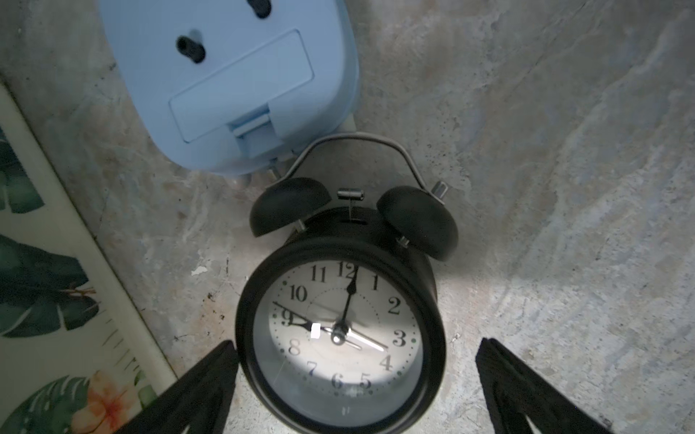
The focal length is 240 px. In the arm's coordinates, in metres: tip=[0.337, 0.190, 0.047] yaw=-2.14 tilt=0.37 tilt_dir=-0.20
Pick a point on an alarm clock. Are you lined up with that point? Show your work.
Alarm clock: at (341, 342)
Where the gripper would land: (357, 345)
Gap right in the image ≈ -0.006 m
Gap up in the image ≈ 0.002 m
Image right, in the arm's axes = (cos(yaw), sin(yaw)) = (cos(-2.14), sin(-2.14)) = (-0.539, -0.842)
Image up, in the arm's axes = (-sin(yaw), cos(yaw)) = (0.842, -0.539)
Move = gap right · image right + gap up · image up = -0.006 · (-0.539, -0.842) + 0.002 · (0.842, -0.539) = (0.005, 0.004) m
New position = tip + move = (0.337, 0.190) + (0.005, 0.004) = (0.342, 0.194) m
Distance to move = √(0.005² + 0.004²) = 0.006 m
Lined up (within 0.02 m)? 0.006 < 0.02, so yes
